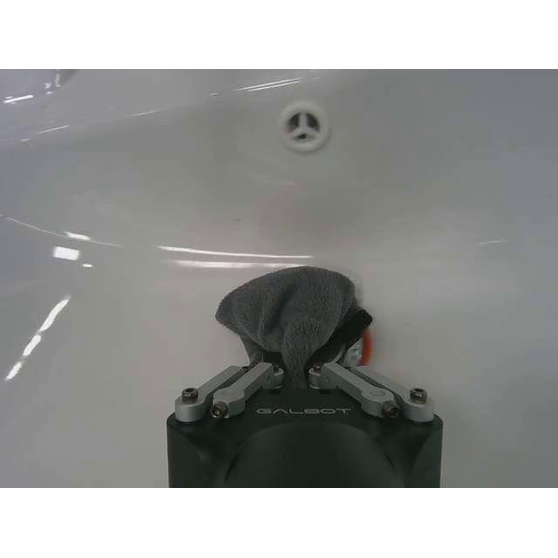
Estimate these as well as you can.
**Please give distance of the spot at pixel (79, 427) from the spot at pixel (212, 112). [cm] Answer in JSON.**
{"estimate_cm": 25.1}

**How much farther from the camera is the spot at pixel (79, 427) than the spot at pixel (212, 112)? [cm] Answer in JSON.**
{"estimate_cm": 4.7}

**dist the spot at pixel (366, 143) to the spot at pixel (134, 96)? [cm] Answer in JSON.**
{"estimate_cm": 15.7}

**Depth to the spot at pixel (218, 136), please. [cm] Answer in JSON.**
{"estimate_cm": 22.0}

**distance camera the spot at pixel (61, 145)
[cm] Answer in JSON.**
{"estimate_cm": 24.6}

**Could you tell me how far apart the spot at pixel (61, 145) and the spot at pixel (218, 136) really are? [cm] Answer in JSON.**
{"estimate_cm": 12.1}

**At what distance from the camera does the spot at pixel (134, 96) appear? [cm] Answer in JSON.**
{"estimate_cm": 22.8}

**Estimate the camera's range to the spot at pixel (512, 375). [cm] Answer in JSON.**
{"estimate_cm": 20.4}

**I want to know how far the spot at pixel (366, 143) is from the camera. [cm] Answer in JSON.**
{"estimate_cm": 20.4}

